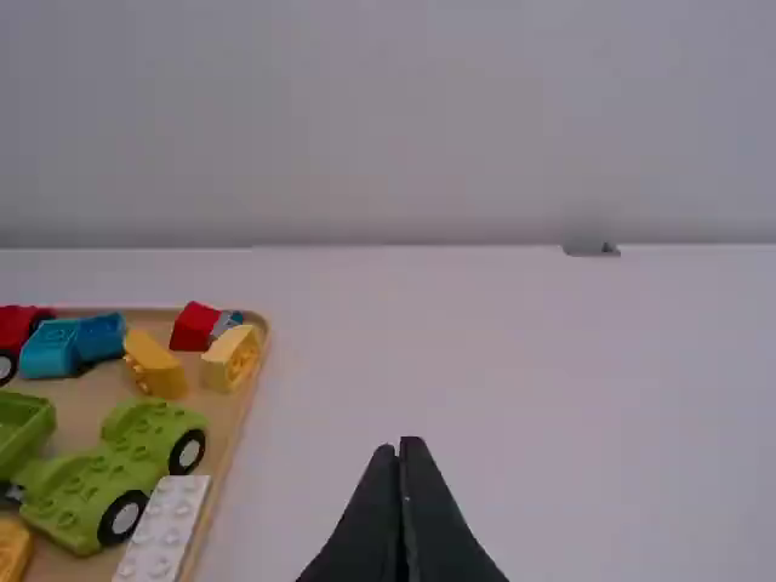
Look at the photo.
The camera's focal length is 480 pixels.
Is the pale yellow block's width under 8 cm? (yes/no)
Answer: Yes
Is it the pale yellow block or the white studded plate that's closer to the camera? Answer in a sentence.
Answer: In this photo, of the pale yellow block and the white studded plate, the one closer to the camera is the white studded plate.
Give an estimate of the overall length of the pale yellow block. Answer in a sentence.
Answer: The physical length of the pale yellow block comes to roughly 5.8 cm.
